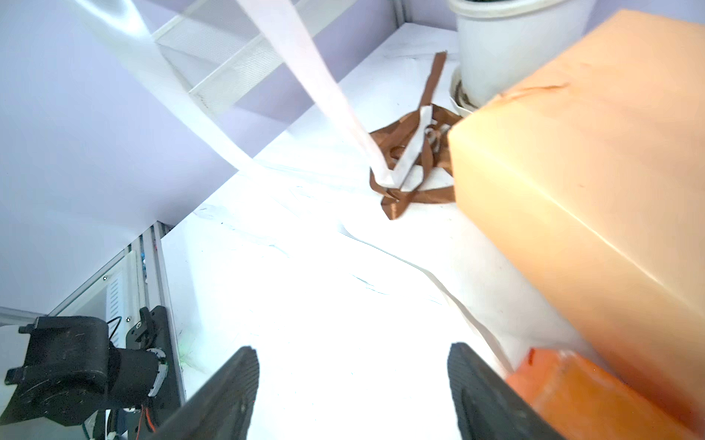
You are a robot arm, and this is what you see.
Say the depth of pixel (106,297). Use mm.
478 mm
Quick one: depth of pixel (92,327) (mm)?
285 mm
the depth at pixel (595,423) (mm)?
145 mm
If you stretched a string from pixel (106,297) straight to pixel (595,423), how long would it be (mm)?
698 mm
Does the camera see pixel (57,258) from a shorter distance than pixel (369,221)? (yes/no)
no
